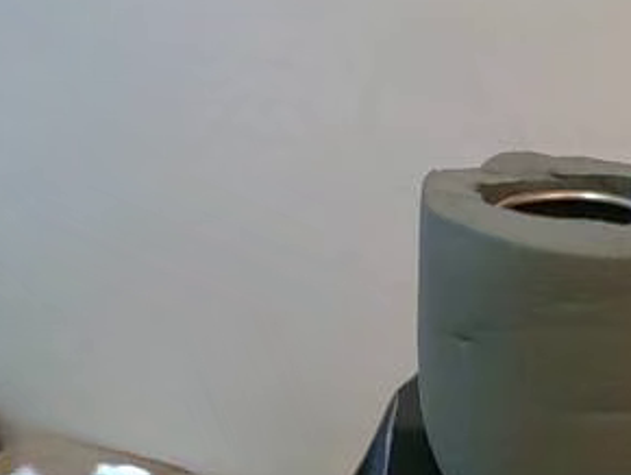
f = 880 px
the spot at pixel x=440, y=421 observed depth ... 69 mm
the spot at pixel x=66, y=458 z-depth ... 1147 mm
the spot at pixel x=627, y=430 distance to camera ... 61 mm
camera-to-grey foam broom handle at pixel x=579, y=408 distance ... 60 mm
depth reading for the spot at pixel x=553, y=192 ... 73 mm
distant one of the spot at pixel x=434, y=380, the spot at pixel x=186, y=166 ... the spot at pixel x=186, y=166
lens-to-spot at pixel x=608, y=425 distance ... 61 mm
